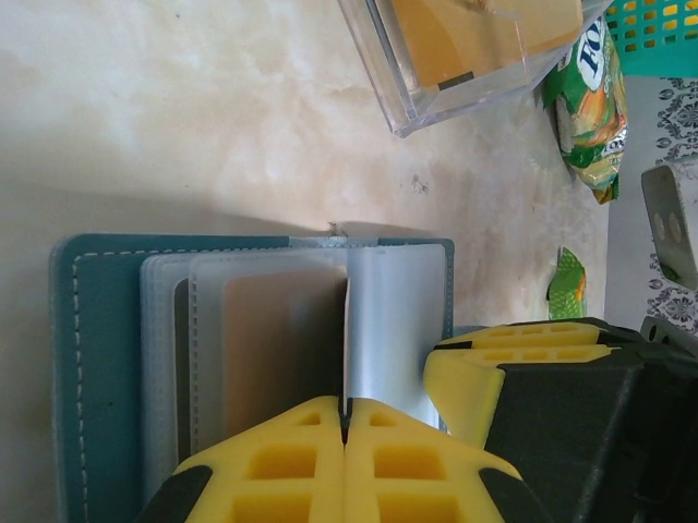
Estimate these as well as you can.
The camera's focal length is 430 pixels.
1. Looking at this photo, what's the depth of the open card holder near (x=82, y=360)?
The camera is 0.081 m from the open card holder near (x=82, y=360).
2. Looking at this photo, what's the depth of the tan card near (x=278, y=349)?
The camera is 0.114 m from the tan card near (x=278, y=349).
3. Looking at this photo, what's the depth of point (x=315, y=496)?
The camera is 0.056 m from point (x=315, y=496).
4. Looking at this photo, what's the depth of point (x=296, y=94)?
The camera is 0.124 m from point (x=296, y=94).
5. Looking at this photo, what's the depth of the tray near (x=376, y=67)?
The camera is 0.151 m from the tray near (x=376, y=67).
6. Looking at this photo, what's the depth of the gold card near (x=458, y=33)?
The camera is 0.145 m from the gold card near (x=458, y=33).
